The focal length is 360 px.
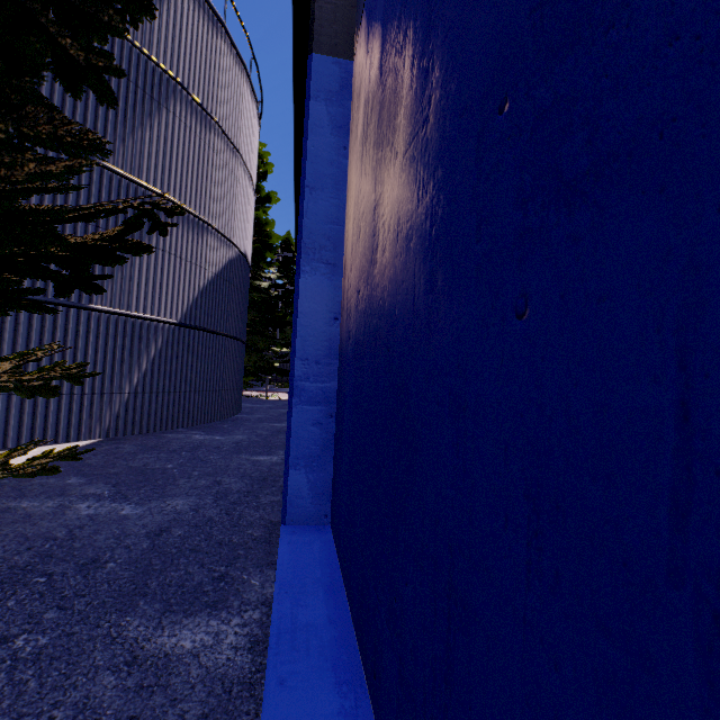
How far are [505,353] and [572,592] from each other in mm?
424

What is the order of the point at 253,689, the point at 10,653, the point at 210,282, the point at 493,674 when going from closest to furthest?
1. the point at 493,674
2. the point at 253,689
3. the point at 10,653
4. the point at 210,282

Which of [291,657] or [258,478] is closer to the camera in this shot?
[291,657]

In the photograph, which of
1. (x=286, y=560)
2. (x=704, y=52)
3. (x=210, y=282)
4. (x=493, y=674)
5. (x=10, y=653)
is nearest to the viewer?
(x=704, y=52)

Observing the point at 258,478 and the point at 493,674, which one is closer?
the point at 493,674

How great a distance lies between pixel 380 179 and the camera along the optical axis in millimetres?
2150

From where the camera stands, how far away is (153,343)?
8.86m

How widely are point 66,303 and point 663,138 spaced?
9273 mm

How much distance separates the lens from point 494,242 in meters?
0.83

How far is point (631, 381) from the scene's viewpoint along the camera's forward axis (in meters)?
0.47

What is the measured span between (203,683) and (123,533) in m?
2.15

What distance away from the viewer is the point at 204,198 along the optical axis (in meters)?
10.4

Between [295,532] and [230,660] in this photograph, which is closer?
[230,660]

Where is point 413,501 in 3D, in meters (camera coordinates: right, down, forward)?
(0.19, 0.50, 1.27)

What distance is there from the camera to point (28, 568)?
9.04 feet

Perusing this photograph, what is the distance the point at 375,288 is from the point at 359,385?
27.4 inches

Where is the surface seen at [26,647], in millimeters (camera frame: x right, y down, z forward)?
(-1847, 1591, 1993)

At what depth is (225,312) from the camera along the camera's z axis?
1173 centimetres

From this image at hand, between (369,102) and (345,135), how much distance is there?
133cm

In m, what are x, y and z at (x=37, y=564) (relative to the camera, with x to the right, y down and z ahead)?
(-2.53, 1.60, 2.82)

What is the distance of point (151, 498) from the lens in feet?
14.3

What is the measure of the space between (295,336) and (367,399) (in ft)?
5.93

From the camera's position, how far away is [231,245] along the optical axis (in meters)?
11.9
